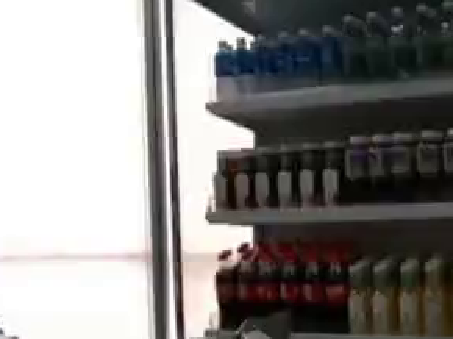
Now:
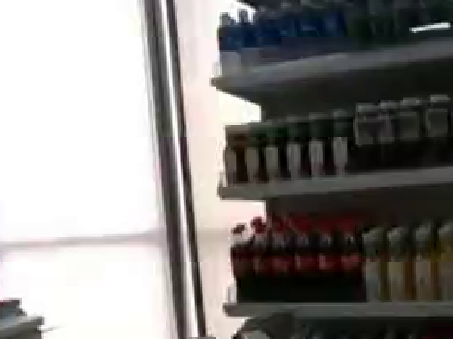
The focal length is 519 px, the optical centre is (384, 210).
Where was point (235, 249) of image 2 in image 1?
[220, 274]
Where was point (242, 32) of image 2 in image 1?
[239, 59]
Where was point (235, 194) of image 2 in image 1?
[223, 219]
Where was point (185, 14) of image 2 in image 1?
[183, 39]
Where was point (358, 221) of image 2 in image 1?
[345, 252]
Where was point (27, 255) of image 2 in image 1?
[6, 269]
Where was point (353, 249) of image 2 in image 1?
[339, 280]
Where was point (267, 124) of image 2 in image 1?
[260, 151]
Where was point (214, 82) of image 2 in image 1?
[209, 106]
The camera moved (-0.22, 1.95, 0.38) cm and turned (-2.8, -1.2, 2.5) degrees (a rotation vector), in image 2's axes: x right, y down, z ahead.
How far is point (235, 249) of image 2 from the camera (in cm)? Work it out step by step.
Same point in image 1: (220, 274)
Lens distortion: small
Without the rotation = (220, 274) rotated by (2.8, 1.2, -2.5) degrees = (235, 255)
Parallax in y = 255 - 249 = 6 px, too small to triangulate
Estimated depth: about 158.5 cm
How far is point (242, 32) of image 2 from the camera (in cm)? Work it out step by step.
Same point in image 1: (239, 59)
Lens distortion: small
Without the rotation = (239, 59) rotated by (2.8, 1.2, -2.5) degrees = (241, 38)
Parallax in y = 38 - 32 = 6 px, too small to triangulate
Estimated depth: about 159.5 cm
